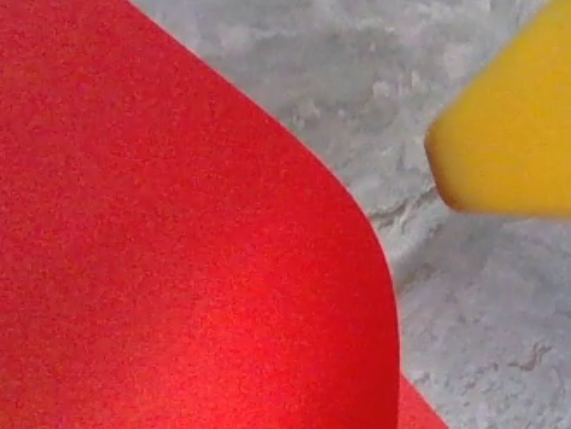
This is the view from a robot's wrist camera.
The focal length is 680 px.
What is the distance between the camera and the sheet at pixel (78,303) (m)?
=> Close to 0.123 metres.
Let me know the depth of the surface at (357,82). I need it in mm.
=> Estimated at 164 millimetres.
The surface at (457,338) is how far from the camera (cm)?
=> I'd say 16.0 centimetres.
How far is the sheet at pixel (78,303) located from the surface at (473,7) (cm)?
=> 13.0 centimetres
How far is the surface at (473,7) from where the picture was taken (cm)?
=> Close to 18.7 centimetres.
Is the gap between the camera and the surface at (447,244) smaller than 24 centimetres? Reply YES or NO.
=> YES
